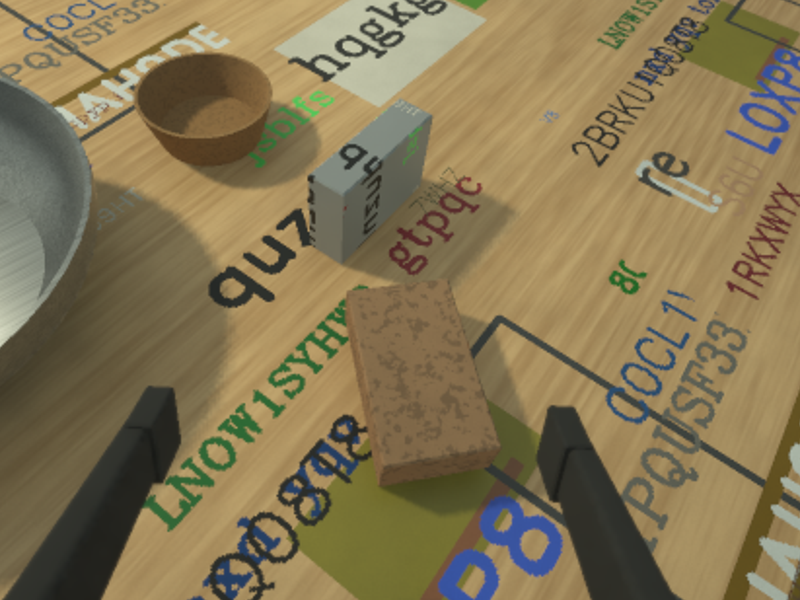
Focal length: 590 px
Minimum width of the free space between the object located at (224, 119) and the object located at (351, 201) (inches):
2.1
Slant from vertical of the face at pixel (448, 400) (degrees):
90
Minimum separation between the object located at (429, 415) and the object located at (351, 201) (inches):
1.1
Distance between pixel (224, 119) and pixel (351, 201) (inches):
4.4
